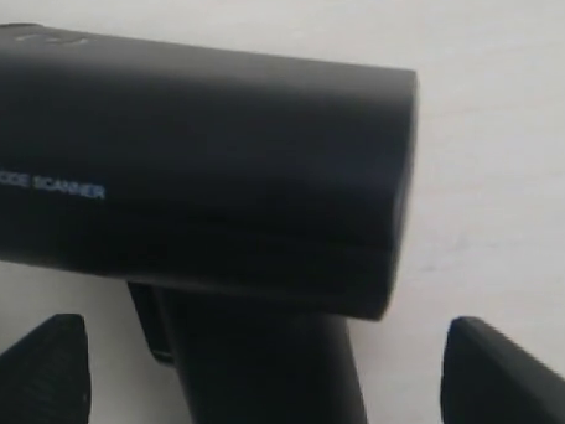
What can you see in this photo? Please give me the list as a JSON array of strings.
["black handheld scanner", "two dark gripper fingers", "pale surface"]
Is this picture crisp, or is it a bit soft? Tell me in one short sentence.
The picture is soft and somewhat blurry.
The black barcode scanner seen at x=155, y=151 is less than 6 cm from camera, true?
No
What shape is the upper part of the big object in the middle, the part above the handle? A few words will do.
Roughly cylindrical, with a flat end
